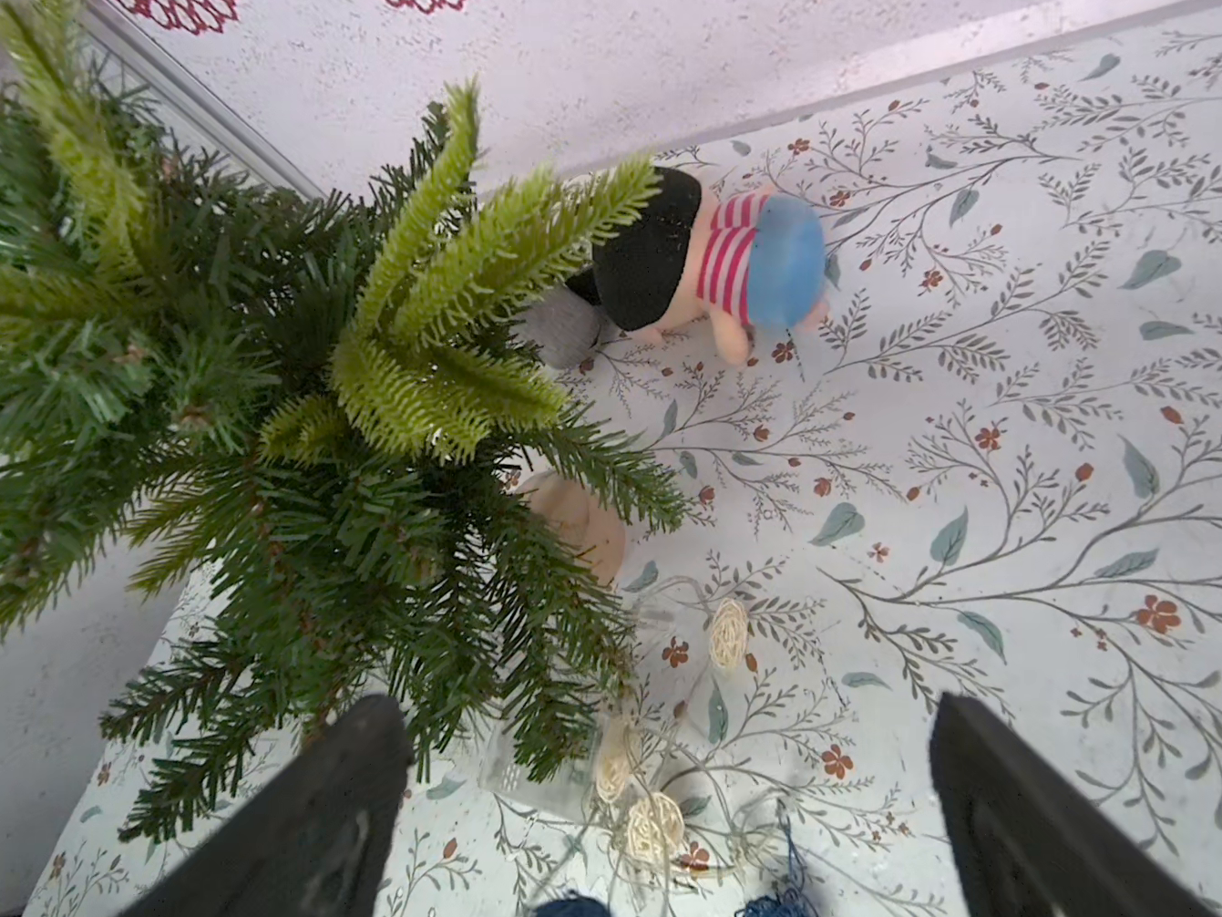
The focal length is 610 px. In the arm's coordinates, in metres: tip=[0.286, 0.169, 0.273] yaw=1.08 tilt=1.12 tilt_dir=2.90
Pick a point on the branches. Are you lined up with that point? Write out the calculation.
Branches: at (255, 381)
Spot straight below the gripper: (926, 805)
Offset right in the image ≈ -0.139 m
Offset up in the image ≈ 0.096 m
Image right, in the arm's axes = (cos(yaw), sin(yaw)) = (cos(1.08), sin(1.08)) = (0.471, 0.882)
Image up, in the arm's axes = (-sin(yaw), cos(yaw)) = (-0.882, 0.471)
Move = offset right * image right + offset up * image up = -0.139 * (0.471, 0.882) + 0.096 * (-0.882, 0.471) = (-0.150, -0.077) m
Goal = tip + move = (0.286, 0.169) + (-0.150, -0.077) = (0.136, 0.092) m
Distance to move = sqrt((-0.150)^2 + (-0.077)^2) = 0.169 m
Lined up (within 0.02 m)? 0.169 >= 0.02, so no
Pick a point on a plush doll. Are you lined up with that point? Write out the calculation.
Plush doll: at (711, 258)
Spot straight below the gripper: (926, 805)
Offset right in the image ≈ -0.066 m
Offset up in the image ≈ 0.293 m
Image right, in the arm's axes = (cos(yaw), sin(yaw)) = (cos(1.08), sin(1.08)) = (0.471, 0.882)
Image up, in the arm's axes = (-sin(yaw), cos(yaw)) = (-0.882, 0.471)
Move = offset right * image right + offset up * image up = -0.066 * (0.471, 0.882) + 0.293 * (-0.882, 0.471) = (-0.290, 0.080) m
Goal = tip + move = (0.286, 0.169) + (-0.290, 0.080) = (-0.004, 0.249) m
Distance to move = sqrt((-0.290)^2 + 0.080^2) = 0.301 m
Lined up (within 0.02 m)? 0.301 >= 0.02, so no
